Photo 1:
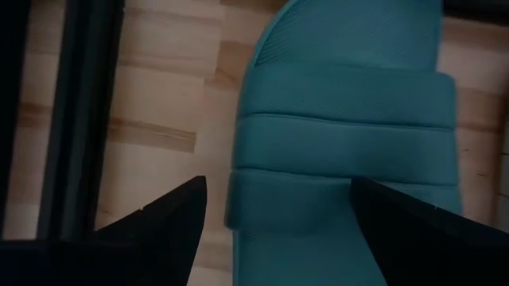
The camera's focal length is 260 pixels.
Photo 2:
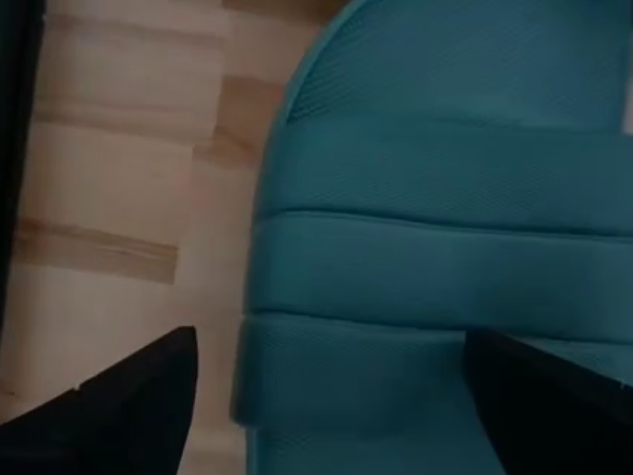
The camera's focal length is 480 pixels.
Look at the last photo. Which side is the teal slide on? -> right
